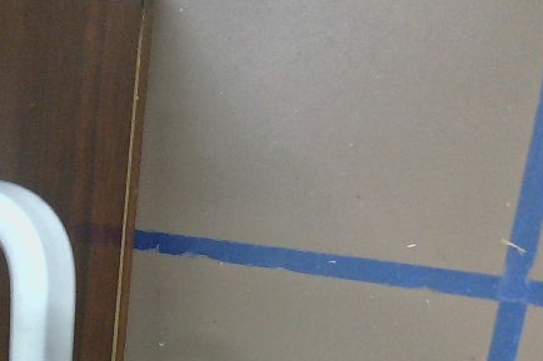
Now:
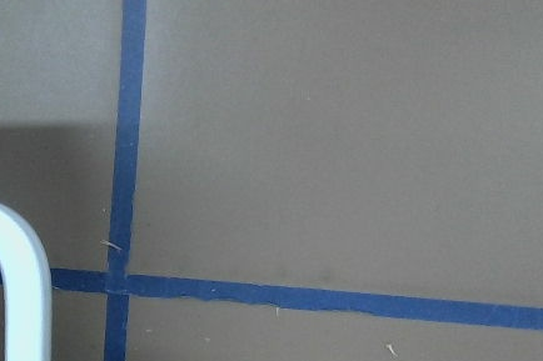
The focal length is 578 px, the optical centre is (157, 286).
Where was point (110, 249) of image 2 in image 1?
[511, 249]
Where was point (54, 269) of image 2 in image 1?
[434, 269]
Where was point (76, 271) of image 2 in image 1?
[463, 273]
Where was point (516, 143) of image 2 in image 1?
out of view
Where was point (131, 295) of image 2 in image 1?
[531, 304]
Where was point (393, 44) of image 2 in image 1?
out of view
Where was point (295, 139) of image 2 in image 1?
out of view
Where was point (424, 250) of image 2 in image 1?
out of view
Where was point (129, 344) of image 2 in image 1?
[519, 360]
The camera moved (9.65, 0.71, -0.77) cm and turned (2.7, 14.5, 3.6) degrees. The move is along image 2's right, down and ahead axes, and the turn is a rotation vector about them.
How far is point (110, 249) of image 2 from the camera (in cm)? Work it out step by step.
In image 1: (511, 249)
Lens distortion: small
Without the rotation = (511, 249) rotated by (-2.7, -14.5, -3.6) degrees = (331, 263)
Parallax in x = 331 - 110 = 221 px
Pixels from centre = 331 - 157 = 174 px
Depth = (focal length · move right - pixels from centre · move ahead) / parallax = (578 · 9.65 - 174 · (-0.77)) / 221 = (5577.7 - (-133.98)) / 221 = 5711.68 / 221 = 25.8 cm
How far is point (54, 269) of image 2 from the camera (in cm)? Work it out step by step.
In image 1: (434, 269)
Lens distortion: small
Without the rotation = (434, 269) rotated by (-2.7, -14.5, -3.6) degrees = (270, 285)
Parallax in x = 270 - 54 = 216 px
Pixels from centre = 270 - 157 = 113 px
Depth = (focal length · move right - pixels from centre · move ahead) / parallax = (578 · 9.65 - 113 · (-0.77)) / 216 = (5577.7 - (-87.01)) / 216 = 5664.71 / 216 = 26.2 cm
